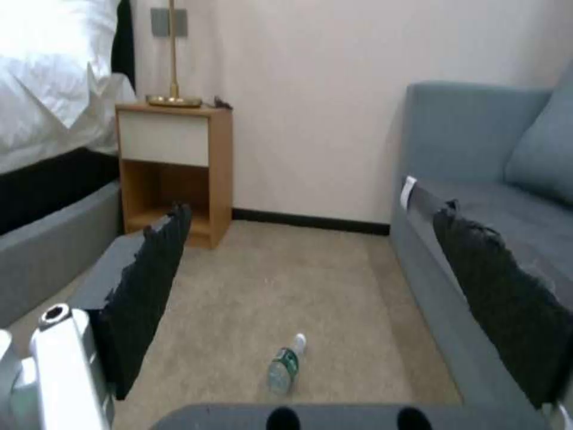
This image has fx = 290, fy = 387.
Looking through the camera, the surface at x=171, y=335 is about 2.7 ft away.
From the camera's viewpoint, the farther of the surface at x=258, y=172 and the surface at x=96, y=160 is the surface at x=258, y=172.
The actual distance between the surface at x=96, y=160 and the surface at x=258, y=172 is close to 2.3 ft.
